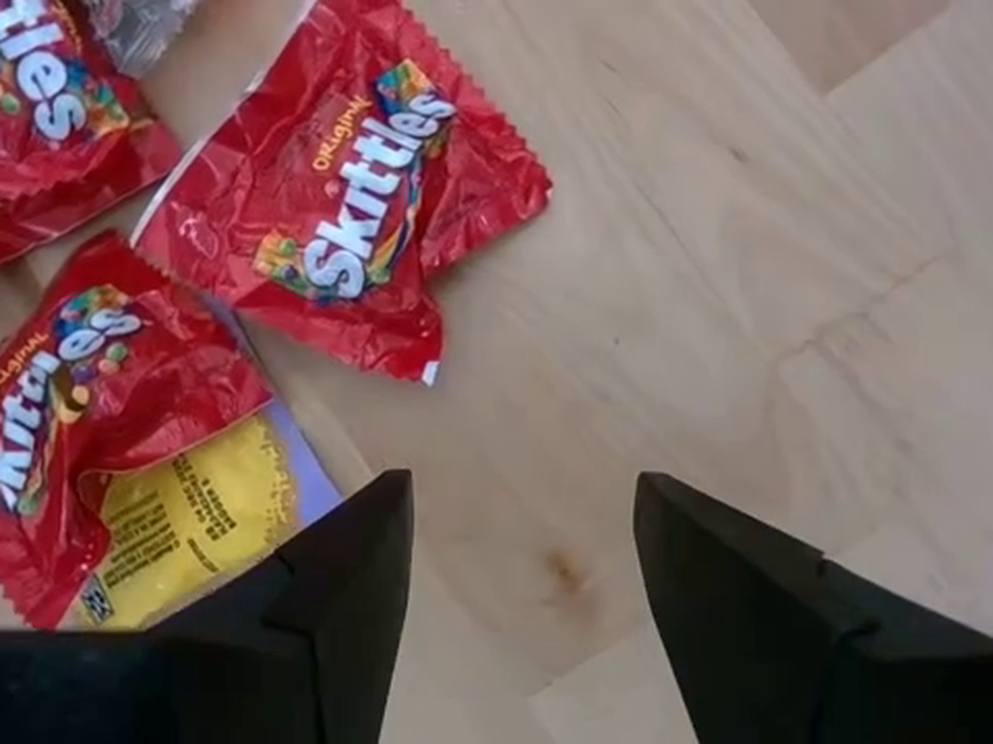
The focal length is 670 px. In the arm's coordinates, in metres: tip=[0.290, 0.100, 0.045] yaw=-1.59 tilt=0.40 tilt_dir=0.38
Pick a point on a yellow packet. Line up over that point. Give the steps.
Yellow packet: at (193, 515)
Spot straight below the gripper: (545, 452)
Offset right in the image ≈ -0.082 m
Offset up in the image ≈ -0.016 m
Image right, in the arm's axes = (cos(yaw), sin(yaw)) = (cos(-1.59), sin(-1.59)) = (-0.019, -1.000)
Image up, in the arm's axes = (-sin(yaw), cos(yaw)) = (1.000, -0.019)
Move = offset right × image right + offset up × image up = -0.082 × (-0.019, -1.000) + (-0.016) × (1.000, -0.019) = (-0.014, 0.082) m
Goal = tip + move = (0.290, 0.100) + (-0.014, 0.082) = (0.276, 0.182) m
Distance to move = √((-0.014)² + 0.082²) = 0.083 m
Lined up already (within 0.02 m)? 0.083 ≥ 0.02, so no
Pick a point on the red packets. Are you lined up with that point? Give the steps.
Red packets: at (350, 197)
Spot straight below the gripper: (545, 452)
Offset right in the image ≈ -0.040 m
Offset up in the image ≈ 0.056 m
Image right, in the arm's axes = (cos(yaw), sin(yaw)) = (cos(-1.59), sin(-1.59)) = (-0.019, -1.000)
Image up, in the arm's axes = (-sin(yaw), cos(yaw)) = (1.000, -0.019)
Move = offset right × image right + offset up × image up = -0.040 × (-0.019, -1.000) + 0.056 × (1.000, -0.019) = (0.057, 0.039) m
Goal = tip + move = (0.290, 0.100) + (0.057, 0.039) = (0.347, 0.139) m
Distance to move = √(0.057² + 0.039²) = 0.069 m
Lined up (within 0.02 m)? 0.069 ≥ 0.02, so no
